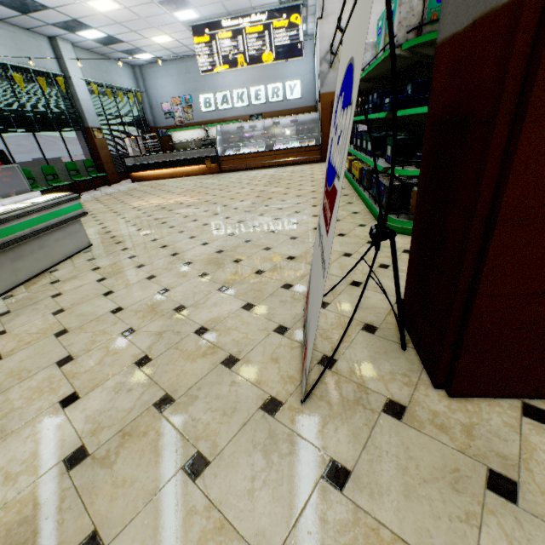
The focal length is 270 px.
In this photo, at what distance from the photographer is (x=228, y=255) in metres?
3.37

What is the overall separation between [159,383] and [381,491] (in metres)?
1.30

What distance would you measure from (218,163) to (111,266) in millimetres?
8469

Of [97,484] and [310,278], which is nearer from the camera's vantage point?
[97,484]

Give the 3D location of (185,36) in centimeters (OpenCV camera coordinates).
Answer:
(-349, -945, 1090)

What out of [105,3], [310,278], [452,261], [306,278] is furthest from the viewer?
[105,3]

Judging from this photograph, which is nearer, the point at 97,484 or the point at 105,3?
the point at 97,484

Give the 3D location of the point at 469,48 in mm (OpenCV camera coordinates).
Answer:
(722, -822, 998)

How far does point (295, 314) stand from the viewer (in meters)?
2.16

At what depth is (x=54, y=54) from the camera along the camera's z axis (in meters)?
9.60

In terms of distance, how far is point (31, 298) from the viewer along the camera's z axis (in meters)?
2.95

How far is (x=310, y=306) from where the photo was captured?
1.64 metres

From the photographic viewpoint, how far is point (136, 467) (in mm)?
1266

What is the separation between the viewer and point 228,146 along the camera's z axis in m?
11.3

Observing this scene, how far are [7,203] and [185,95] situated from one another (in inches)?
543

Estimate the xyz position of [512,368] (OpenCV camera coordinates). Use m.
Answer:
(1.11, 0.45, 1.27)

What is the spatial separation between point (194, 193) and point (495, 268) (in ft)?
24.5

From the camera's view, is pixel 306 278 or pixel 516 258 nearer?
pixel 516 258

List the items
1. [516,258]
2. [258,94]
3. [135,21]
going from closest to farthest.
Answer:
[516,258] < [135,21] < [258,94]

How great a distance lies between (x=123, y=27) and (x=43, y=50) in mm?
2770

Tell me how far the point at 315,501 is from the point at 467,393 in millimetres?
915

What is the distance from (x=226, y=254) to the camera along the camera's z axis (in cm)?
343

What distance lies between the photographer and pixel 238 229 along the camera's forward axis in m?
4.26
